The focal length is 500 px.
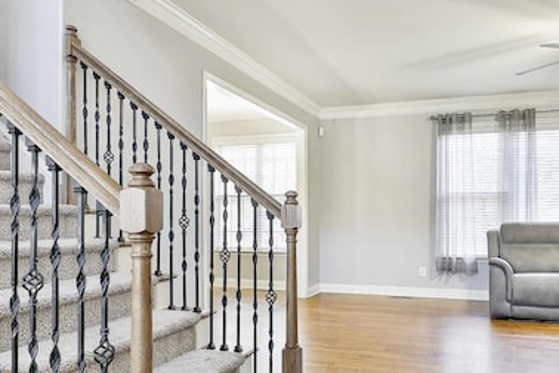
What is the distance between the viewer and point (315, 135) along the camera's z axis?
7127 millimetres

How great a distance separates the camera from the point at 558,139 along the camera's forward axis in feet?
20.1

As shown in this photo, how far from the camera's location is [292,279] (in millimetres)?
2411

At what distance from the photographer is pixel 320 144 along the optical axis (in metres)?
7.26

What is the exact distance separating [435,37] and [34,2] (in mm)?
3114

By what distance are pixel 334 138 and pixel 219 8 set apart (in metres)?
3.66

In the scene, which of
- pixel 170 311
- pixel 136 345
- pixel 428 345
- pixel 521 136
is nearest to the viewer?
pixel 136 345

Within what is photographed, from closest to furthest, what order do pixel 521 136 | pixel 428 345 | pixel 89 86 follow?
pixel 89 86 < pixel 428 345 < pixel 521 136

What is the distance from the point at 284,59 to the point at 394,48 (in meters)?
1.06

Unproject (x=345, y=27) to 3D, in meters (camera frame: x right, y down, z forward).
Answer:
(0.54, -1.29, 4.19)

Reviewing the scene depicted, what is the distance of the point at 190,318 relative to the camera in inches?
95.8

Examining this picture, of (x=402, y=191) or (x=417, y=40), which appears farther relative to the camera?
(x=402, y=191)

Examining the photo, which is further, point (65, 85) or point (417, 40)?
point (417, 40)

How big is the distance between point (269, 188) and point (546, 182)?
146 inches

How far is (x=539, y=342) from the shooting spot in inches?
166

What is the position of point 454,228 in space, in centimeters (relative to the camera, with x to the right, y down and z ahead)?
(230, 56, 647)

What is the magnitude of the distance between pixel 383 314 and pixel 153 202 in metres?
4.53

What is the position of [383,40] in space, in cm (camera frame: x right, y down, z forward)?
(92, -127, 448)

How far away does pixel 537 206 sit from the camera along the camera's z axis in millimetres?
6101

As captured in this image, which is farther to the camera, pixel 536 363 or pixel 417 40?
pixel 417 40

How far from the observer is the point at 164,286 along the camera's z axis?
8.86 feet

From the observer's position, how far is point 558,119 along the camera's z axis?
6.18 m

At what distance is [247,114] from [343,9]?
143 inches
